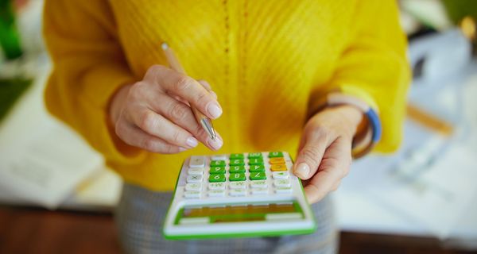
From where the picture was taken, the bracelet @ (x=370, y=117) is about 0.62 meters away.
The image puts the calculator @ (x=238, y=198) at a depth of 0.48 meters.
Between the calculator display screen @ (x=238, y=213) and point (x=300, y=77), the one that lies farther from the camera is point (x=300, y=77).
In camera coordinates, point (x=71, y=27) has a depth of 0.71 meters.
Measured from the camera, point (x=451, y=200) is 0.87 meters away.
The camera depth at point (x=387, y=127) is 0.66 meters.
